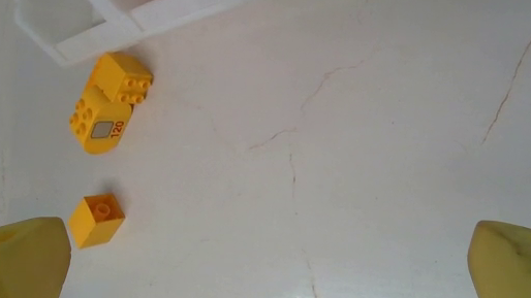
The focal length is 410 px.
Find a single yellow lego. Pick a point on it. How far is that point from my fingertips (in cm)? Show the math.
Where the fingertips would meet: pixel (269, 238), depth ≈ 9.4 cm
Single yellow lego: pixel (95, 220), depth ≈ 36.8 cm
Ahead = object depth - fingertip depth = 36.8 - 9.4 = 27.4 cm
Right of the fingertips ≈ -15.4 cm
Down from the fingertips ≈ 8.2 cm
Straight-line distance = √(ahead² + right² + down²) = √(27.4² + (-15.4)² + 8.2²) = 32.5 cm
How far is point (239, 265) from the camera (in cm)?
30.6
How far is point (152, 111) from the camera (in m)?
0.38
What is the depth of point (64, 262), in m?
0.09
